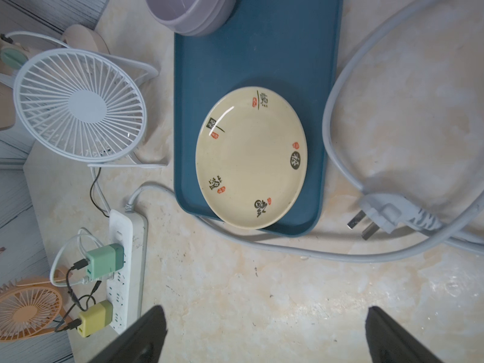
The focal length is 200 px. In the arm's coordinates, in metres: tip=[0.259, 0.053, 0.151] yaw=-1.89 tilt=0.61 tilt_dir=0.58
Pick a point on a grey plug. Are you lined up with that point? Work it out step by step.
Grey plug: pixel (388, 213)
Where the gripper would land if lowered vertically: (329, 228)
Gap right in the picture ≈ 0.051 m
Gap up in the picture ≈ 0.026 m
Picture right, in the arm's axes = (cos(yaw), sin(yaw)) = (cos(-1.89), sin(-1.89)) = (-0.314, -0.949)
Picture up, in the arm's axes = (-sin(yaw), cos(yaw)) = (0.949, -0.314)
Move = gap right · picture right + gap up · picture up = 0.051 · (-0.314, -0.949) + 0.026 · (0.949, -0.314) = (0.009, -0.057) m
Goal = tip + move = (0.259, 0.053) + (0.009, -0.057) = (0.268, -0.004) m
Length of the move = √(0.009² + (-0.057)²) = 0.058 m
Lined up (within 0.02 m)? 0.058 ≥ 0.02, so no
